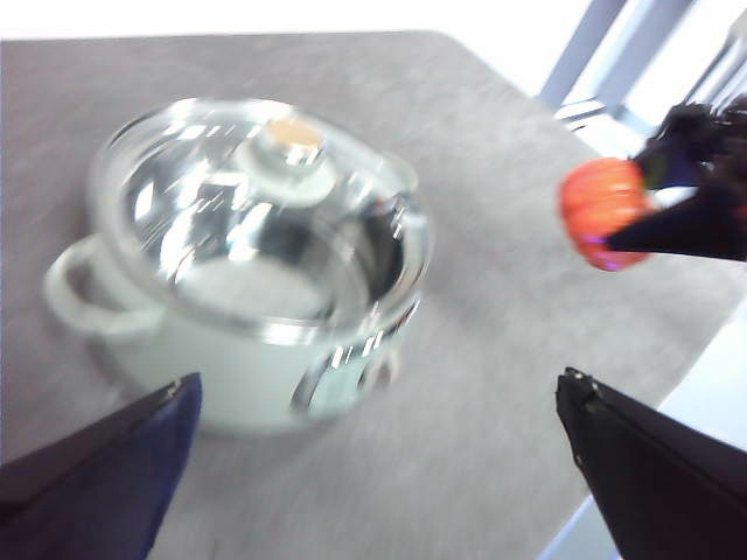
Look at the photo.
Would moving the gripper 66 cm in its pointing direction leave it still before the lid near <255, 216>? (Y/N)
N

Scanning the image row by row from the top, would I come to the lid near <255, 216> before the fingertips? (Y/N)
Y.

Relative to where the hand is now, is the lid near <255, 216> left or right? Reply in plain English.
For alignment with the lid near <255, 216>, the direction of travel is left.

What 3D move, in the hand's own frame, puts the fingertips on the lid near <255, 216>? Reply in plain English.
The hand-frame displacement from the fingertips to the lid near <255, 216> is 11.4 cm left, 4.1 cm down and 35.3 cm forward.

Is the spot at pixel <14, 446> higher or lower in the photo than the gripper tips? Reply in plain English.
The spot at pixel <14, 446> is lower in the photo.

